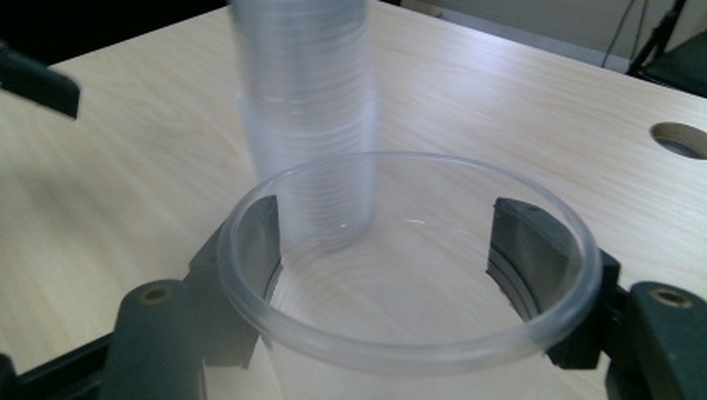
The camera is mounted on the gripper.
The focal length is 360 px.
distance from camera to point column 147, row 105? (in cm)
It's about 34.6 centimeters away.
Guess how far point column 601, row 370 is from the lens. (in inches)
Close to 7.0 inches.
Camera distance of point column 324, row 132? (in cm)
Estimated at 16.4 centimeters.
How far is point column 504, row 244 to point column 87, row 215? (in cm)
About 27.1 centimeters.
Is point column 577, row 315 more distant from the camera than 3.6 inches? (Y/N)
N
